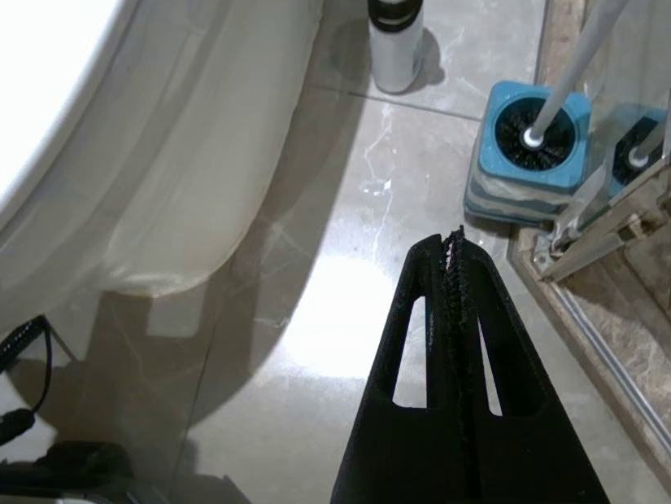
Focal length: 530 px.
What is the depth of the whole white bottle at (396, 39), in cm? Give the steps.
True size ≈ 5.5 cm
Endpoints: (370, 39), (420, 39)
Size in the image = 420 - 370 = 50 px
Depth = focal length × true size / size in the image = 530 × 5.5 / 50 = 58.3 cm
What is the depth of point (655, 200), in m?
0.35
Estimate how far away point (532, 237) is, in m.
0.59
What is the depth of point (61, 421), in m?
0.60
